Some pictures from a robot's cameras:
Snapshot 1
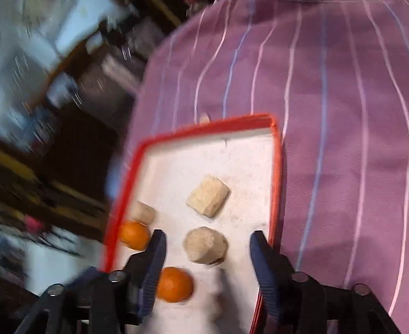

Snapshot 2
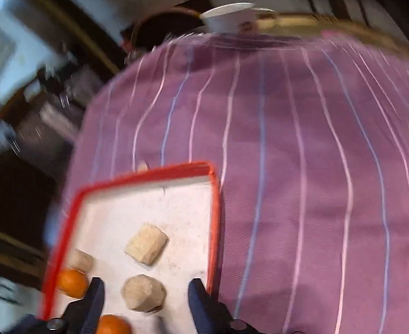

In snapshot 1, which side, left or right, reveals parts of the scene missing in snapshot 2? left
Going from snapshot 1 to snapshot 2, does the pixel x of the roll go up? no
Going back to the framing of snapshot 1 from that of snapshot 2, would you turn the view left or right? left
